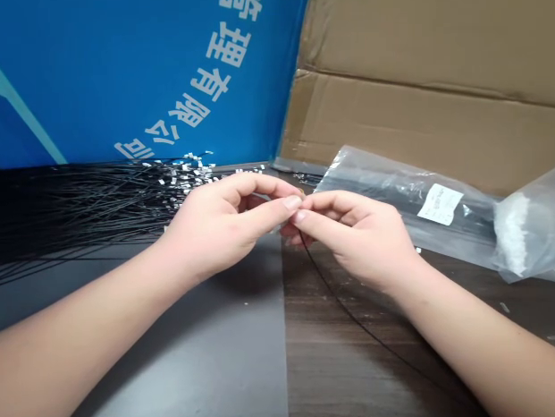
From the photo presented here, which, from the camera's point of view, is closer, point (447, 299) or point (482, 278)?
point (447, 299)

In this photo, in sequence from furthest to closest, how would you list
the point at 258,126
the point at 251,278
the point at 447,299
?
1. the point at 258,126
2. the point at 251,278
3. the point at 447,299

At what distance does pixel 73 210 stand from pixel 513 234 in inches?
21.48

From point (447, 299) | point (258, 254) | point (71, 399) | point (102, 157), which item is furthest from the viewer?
point (102, 157)

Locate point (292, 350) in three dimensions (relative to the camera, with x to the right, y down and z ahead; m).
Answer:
(0.013, 0.168, 0.231)

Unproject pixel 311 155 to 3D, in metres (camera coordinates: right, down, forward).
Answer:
(0.052, -0.105, 0.478)

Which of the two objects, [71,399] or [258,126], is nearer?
[71,399]

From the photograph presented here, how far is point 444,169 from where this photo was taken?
45.8 centimetres

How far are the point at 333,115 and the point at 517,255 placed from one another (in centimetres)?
33.1

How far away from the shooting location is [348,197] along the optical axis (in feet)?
0.822

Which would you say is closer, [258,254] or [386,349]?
[386,349]

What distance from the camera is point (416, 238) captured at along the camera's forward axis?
390 mm

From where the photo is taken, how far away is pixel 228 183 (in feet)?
0.725

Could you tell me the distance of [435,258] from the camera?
370 millimetres

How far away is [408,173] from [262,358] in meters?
0.387

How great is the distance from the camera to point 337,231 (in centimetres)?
22.6

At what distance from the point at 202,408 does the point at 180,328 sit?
84mm

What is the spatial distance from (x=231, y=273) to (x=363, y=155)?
305 millimetres

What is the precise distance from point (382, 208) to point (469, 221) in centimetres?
29.6

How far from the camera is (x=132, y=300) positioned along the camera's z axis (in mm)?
177

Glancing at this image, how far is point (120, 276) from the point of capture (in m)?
0.183

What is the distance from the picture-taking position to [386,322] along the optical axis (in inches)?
10.56

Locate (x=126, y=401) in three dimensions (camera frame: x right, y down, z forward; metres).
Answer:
(-0.115, 0.192, 0.182)
